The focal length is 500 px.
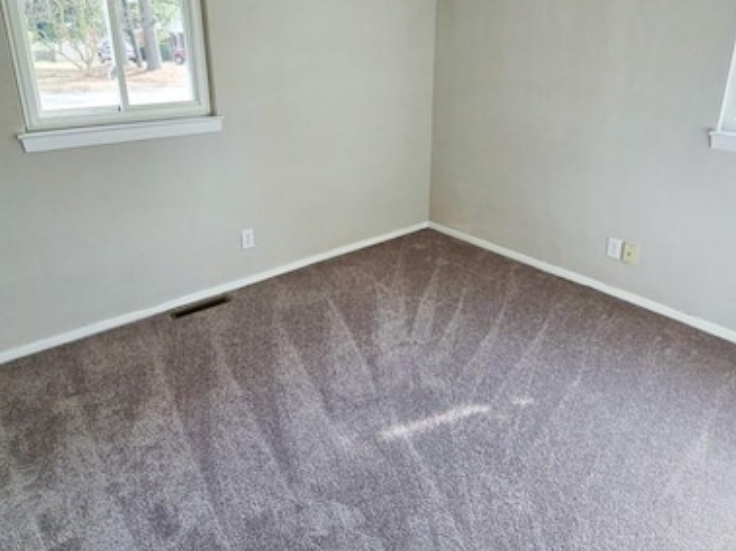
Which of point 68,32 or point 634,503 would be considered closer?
point 634,503

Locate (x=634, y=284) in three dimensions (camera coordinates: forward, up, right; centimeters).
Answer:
(287, -3, 151)

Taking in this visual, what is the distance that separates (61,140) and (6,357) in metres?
1.04

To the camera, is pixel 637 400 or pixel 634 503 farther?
pixel 637 400

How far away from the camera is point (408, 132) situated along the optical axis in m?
3.56

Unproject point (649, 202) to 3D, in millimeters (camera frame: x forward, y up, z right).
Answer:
(2654, 408, 1516)

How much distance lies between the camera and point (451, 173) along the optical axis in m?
3.66

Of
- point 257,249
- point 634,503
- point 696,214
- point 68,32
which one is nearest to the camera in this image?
point 634,503

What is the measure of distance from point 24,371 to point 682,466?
8.86 ft

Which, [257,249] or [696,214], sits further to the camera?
[257,249]

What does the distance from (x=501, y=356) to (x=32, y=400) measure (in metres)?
2.05

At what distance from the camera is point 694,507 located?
1738 mm

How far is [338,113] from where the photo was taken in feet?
10.2

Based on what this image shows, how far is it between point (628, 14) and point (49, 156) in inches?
114

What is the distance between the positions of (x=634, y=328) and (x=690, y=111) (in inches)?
44.6

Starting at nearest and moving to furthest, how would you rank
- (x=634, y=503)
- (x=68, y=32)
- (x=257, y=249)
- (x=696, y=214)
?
1. (x=634, y=503)
2. (x=68, y=32)
3. (x=696, y=214)
4. (x=257, y=249)

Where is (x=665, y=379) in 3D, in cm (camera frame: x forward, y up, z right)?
(231, -44, 132)

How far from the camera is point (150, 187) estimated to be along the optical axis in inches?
99.1

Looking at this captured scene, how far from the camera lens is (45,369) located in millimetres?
2361

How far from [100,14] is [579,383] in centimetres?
272

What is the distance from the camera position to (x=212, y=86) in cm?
252

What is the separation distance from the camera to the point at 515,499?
176cm

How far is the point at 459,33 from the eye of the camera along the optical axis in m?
3.21
